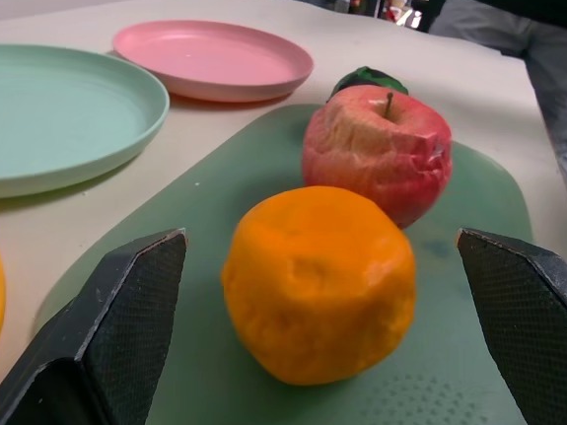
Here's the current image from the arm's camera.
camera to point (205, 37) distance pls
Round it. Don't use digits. Forty-four centimetres
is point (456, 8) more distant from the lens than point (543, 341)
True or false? True
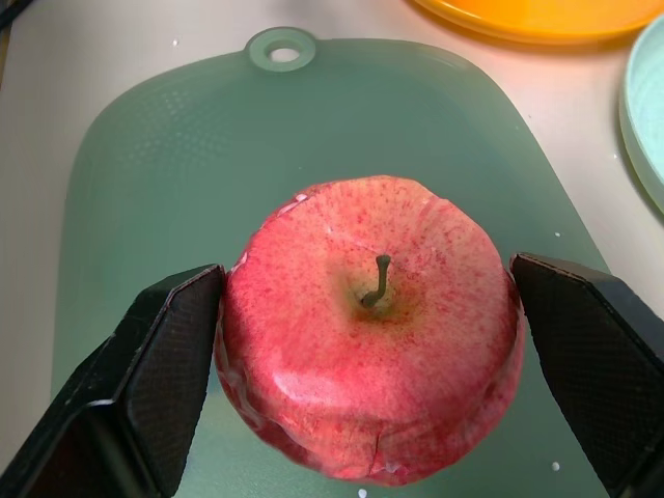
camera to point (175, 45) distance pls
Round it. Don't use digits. Twenty-two centimetres
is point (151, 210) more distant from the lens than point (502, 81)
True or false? False
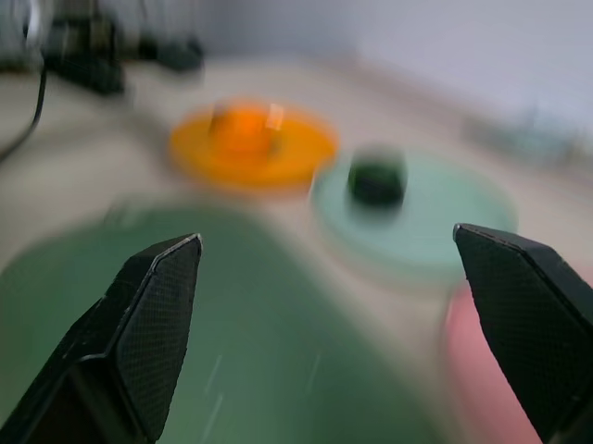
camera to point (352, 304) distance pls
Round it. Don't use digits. Twenty-eight centimetres
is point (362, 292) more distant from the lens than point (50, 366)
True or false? True
